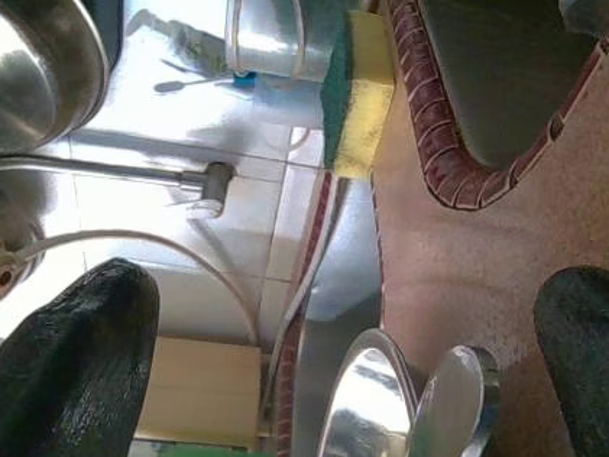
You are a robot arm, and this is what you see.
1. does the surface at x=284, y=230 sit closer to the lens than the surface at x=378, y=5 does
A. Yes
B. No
B
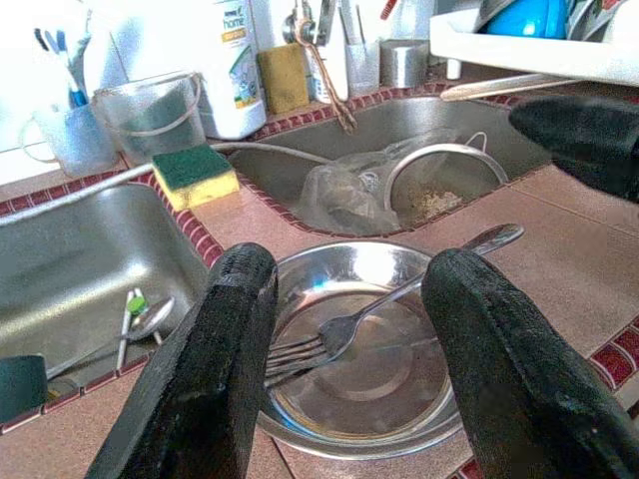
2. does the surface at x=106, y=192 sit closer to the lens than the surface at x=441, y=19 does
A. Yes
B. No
A
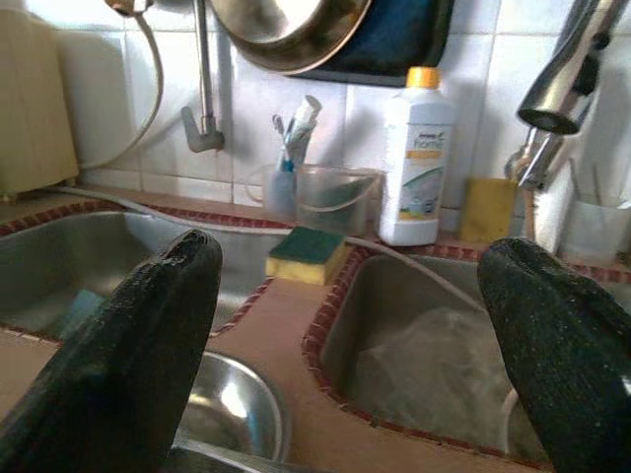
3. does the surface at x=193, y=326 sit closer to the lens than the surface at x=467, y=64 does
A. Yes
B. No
A
